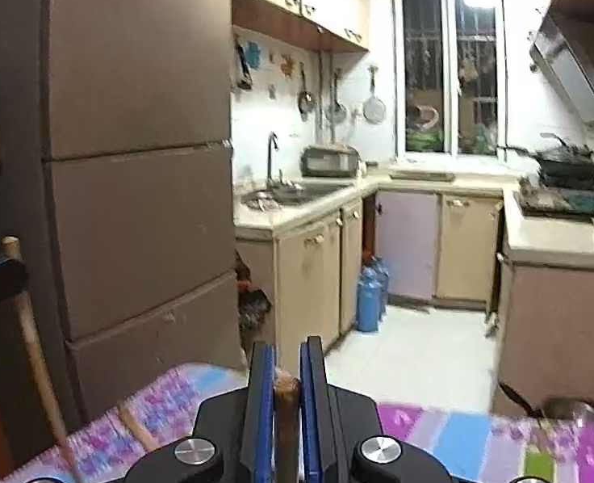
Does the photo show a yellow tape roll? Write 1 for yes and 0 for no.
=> 0
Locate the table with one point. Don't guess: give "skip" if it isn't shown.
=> column 527, row 455
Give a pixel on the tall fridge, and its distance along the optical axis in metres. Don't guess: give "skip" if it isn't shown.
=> column 123, row 123, 0.9m
